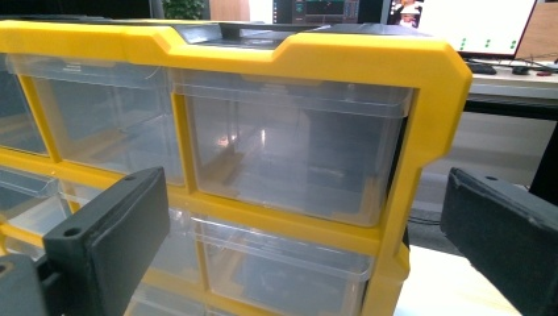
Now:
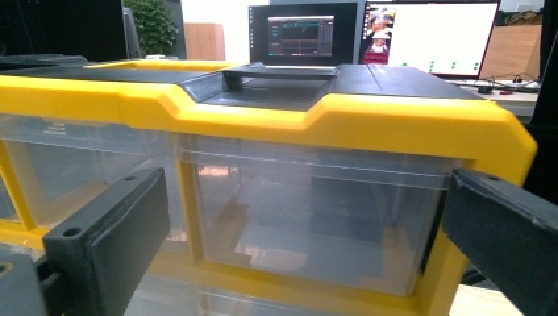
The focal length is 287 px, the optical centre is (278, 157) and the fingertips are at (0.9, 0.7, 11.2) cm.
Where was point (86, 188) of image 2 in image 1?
[104, 134]
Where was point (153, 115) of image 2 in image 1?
[149, 51]
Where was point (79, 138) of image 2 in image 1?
[92, 75]
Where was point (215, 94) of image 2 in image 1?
[208, 40]
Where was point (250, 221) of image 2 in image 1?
[244, 168]
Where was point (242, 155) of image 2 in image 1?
[226, 88]
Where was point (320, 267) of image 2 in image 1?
[299, 201]
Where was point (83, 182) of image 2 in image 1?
[102, 127]
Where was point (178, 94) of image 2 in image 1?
[171, 34]
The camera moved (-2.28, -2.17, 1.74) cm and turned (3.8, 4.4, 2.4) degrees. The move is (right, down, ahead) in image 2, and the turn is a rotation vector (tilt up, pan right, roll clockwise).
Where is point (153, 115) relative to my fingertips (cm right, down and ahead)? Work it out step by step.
Match in image 1: (149, 51)
Lens distortion: small
Corrected for the turn = (149, 51) rotated by (-3.8, -4.4, -2.4) degrees = (121, 74)
Shift in y = 74 − 115 = -41 px
Pixels from centre = 74 − 157 = -83 px
Depth = (focal length × move down − pixels from centre × move ahead) / shift = (287 × (-2.17) − (-83) × 1.74) / (-41) = (-622.79 − (-144.42)) / (-41) = -478.37 / (-41) = 11.7 cm
Right of the camera = (x − centre x) × depth / focal length = (153 − 278) × 11.7 / 287 = -5.1 cm
Down from the camera = (y − centre y) × depth / focal length = (115 − 157) × 11.7 / 287 = -1.7 cm
From the fingertips = (right, down, depth) − fingertips = (-5.1, -1.7, 11.7) − (0.9, 0.7, 11.2) = (-6.0, -2.4, 0.5) cm
Between the fingers? no
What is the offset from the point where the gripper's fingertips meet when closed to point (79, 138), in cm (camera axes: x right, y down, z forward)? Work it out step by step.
Match in image 1: (92, 75)
Lens distortion: small
Corrected for the turn = (92, 75) rotated by (-3.8, -4.4, -2.4) degrees = (59, 100)
Shift in y = 100 − 138 = -38 px
Pixels from centre = 100 − 157 = -57 px
Depth = (focal length × move down − pixels from centre × move ahead) / shift = (287 × (-2.17) − (-57) × 1.74) / (-38) = (-622.79 − (-99.18)) / (-38) = -523.61 / (-38) = 13.8 cm
Right of the camera = (x − centre x) × depth / focal length = (79 − 278) × 13.8 / 287 = -9.6 cm
Down from the camera = (y − centre y) × depth / focal length = (138 − 157) × 13.8 / 287 = -0.9 cm
From the fingertips = (right, down, depth) − fingertips = (-9.6, -0.9, 13.8) − (0.9, 0.7, 11.2) = (-10.5, -1.6, 2.6) cm
Between the fingers? no
